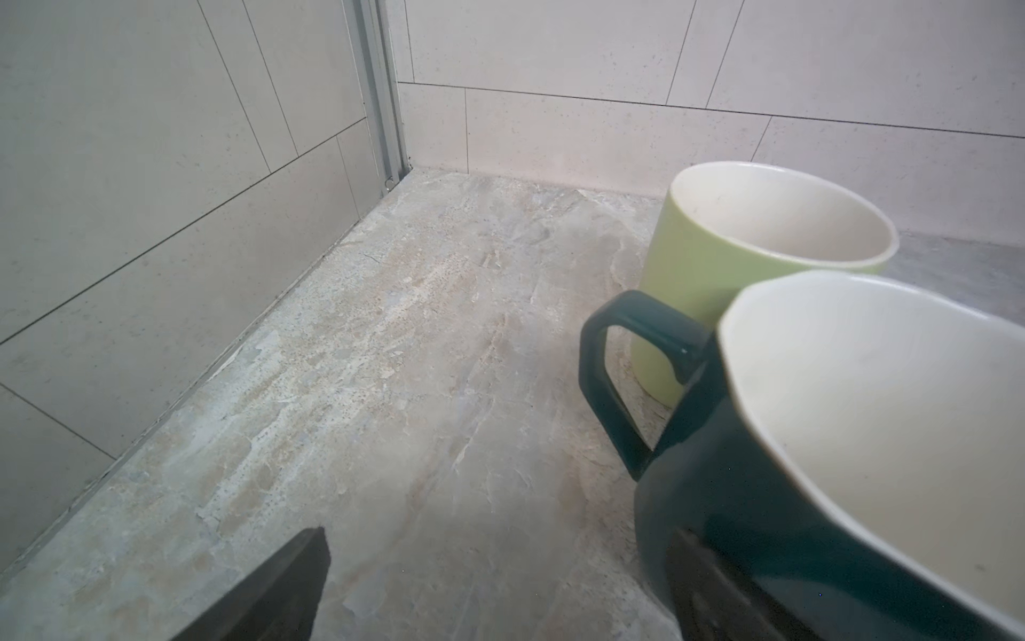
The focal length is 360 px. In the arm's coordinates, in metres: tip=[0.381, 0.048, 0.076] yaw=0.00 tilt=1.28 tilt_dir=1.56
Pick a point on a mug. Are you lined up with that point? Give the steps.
Mug: at (753, 223)
Going straight down, the gripper lands at: (496, 604)
Error right in the picture ~ 0.127 m
Error up in the picture ~ 0.131 m
Picture right, in the arm's axes = (cos(yaw), sin(yaw)) = (cos(0.00), sin(0.00)) = (1.000, 0.000)
Picture up, in the arm's axes = (-sin(yaw), cos(yaw)) = (0.000, 1.000)
Move = error right * picture right + error up * picture up = 0.127 * (1.000, 0.000) + 0.131 * (0.000, 1.000) = (0.127, 0.131) m
Target = tip + move = (0.381, 0.048) + (0.127, 0.131) = (0.508, 0.179) m
Length of the move = sqrt(0.127**2 + 0.131**2) = 0.182 m
Lined up (within 0.02 m)? 0.182 >= 0.02, so no
